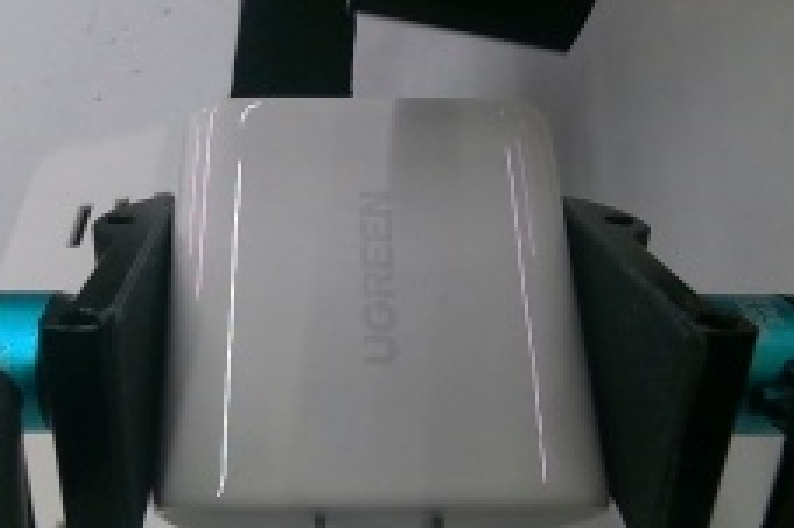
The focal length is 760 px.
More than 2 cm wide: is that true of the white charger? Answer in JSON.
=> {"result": true}
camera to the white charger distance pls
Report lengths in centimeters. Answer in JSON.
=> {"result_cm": 7.1}
